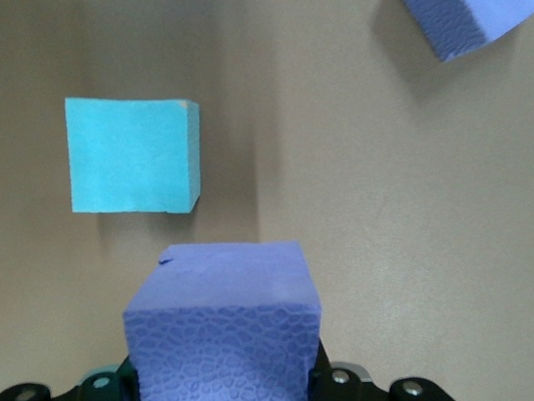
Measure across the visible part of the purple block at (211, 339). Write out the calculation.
True size ~ 5.7 cm
Endpoints: (127, 339), (318, 339)
Size in pixels = 318 - 127 = 191 px
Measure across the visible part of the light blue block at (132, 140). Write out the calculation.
True size ~ 5.7 cm
Endpoints: (132, 210), (133, 100)
Size in pixels = sqrt((133 - 132)**2 + (210 - 100)**2) = 110 px
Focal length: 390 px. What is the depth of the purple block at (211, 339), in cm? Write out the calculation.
Depth = focal length * true size / size in pixels = 390 * 5.7 / 191 = 11.6 cm
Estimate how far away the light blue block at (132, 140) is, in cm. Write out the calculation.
Depth = focal length * true size / size in pixels = 390 * 5.7 / 110 = 20.2 cm
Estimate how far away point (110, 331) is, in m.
0.287
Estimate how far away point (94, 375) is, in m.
0.116
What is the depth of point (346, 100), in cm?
24.6
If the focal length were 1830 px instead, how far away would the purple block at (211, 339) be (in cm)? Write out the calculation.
Depth = focal length * true size / size in pixels = 1830 * 5.7 / 191 = 54.6 cm
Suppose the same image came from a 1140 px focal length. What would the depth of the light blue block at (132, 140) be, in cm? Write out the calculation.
Depth = focal length * true size / size in pixels = 1140 * 5.7 / 110 = 59.1 cm
